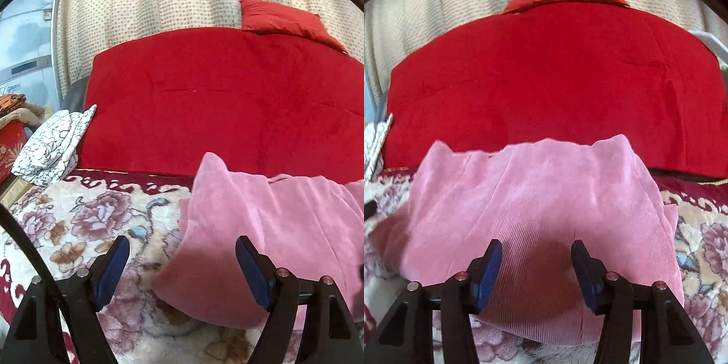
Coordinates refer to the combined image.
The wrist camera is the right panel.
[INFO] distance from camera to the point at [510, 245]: 13.3 cm
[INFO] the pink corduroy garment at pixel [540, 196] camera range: 18.4 cm
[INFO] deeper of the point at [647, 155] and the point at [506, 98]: The point at [506, 98]
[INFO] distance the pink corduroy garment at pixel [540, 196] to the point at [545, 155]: 8.2 cm
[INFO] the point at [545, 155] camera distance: 24.6 cm
